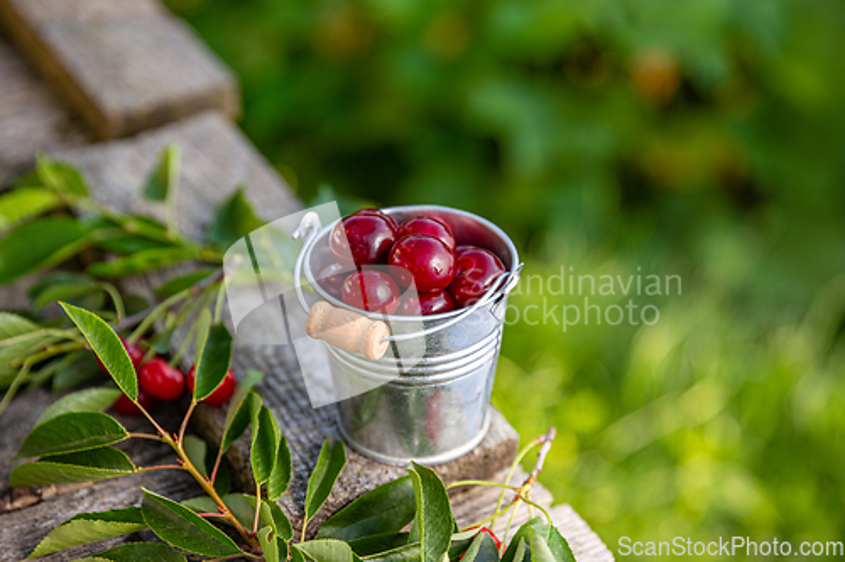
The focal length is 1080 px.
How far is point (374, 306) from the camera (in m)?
0.355
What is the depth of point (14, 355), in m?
0.404
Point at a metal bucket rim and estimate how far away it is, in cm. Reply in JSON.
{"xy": [396, 316], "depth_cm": 34.7}
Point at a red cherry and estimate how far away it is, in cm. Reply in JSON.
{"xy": [423, 264], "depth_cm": 35.0}
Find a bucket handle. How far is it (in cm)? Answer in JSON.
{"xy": [489, 296], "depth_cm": 35.5}
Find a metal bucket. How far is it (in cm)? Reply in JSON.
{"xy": [438, 365], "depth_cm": 36.1}
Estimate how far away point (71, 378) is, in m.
0.420
